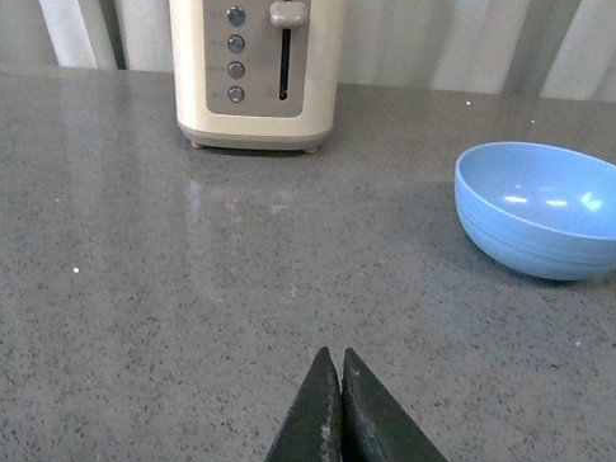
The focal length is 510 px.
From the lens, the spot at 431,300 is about 32.1 cm away.
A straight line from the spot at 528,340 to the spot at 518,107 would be 46.9 cm long.
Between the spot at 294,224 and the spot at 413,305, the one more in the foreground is the spot at 413,305.
